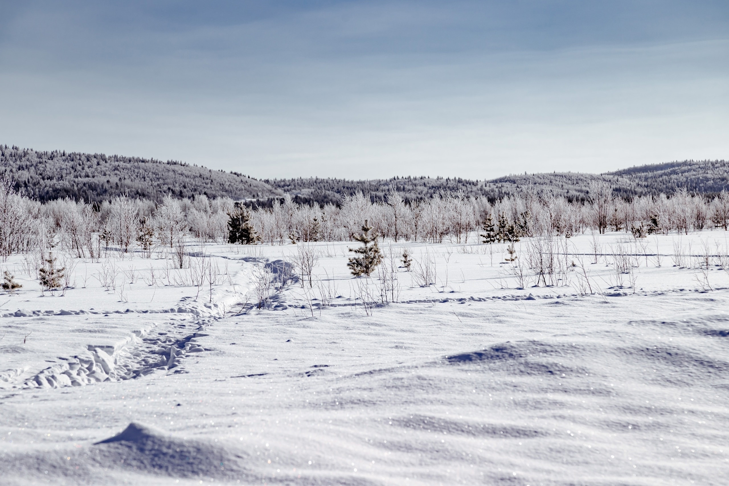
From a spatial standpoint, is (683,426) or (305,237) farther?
(305,237)

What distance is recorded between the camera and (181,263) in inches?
516

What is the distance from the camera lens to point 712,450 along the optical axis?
2.06 m

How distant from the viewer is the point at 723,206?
34344mm

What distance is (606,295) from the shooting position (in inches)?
265

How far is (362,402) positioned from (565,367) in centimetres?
150

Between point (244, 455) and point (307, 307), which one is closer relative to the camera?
point (244, 455)

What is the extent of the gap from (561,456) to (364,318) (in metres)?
4.05

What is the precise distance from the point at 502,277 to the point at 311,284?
4.44 m

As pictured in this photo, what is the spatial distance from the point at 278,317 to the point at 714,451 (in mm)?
5200

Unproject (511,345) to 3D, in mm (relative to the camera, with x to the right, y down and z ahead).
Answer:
(1184, 820, 3301)

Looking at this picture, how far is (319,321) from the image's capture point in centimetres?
588

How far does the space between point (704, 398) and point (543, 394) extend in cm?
99

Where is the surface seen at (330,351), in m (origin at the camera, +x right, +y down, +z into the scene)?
(-0.36, 1.15, 4.33)

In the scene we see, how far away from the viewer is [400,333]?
16.6 feet

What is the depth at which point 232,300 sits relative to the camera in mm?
8312

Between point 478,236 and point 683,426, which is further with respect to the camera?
point 478,236

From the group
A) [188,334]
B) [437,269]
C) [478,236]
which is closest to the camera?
[188,334]

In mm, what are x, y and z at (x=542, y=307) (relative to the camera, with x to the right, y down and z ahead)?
(2669, 961, 6145)

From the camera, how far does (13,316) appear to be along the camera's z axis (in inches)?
249

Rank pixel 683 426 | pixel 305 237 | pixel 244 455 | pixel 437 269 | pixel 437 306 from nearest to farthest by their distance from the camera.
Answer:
pixel 244 455 → pixel 683 426 → pixel 437 306 → pixel 437 269 → pixel 305 237

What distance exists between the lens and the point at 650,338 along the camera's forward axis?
3.33 meters

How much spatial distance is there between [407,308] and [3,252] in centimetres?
1828
